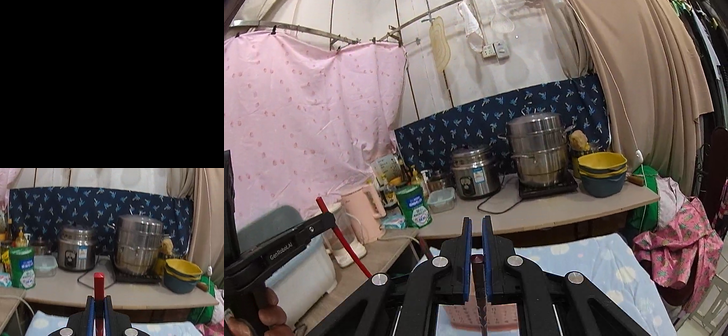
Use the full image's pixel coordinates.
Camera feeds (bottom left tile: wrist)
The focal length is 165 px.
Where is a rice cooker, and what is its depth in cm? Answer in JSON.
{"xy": [77, 252], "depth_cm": 94.2}
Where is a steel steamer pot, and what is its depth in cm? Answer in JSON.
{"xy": [139, 246], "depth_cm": 85.8}
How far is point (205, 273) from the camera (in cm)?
122.7
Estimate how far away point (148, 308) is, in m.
0.73
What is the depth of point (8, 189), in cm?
105.4
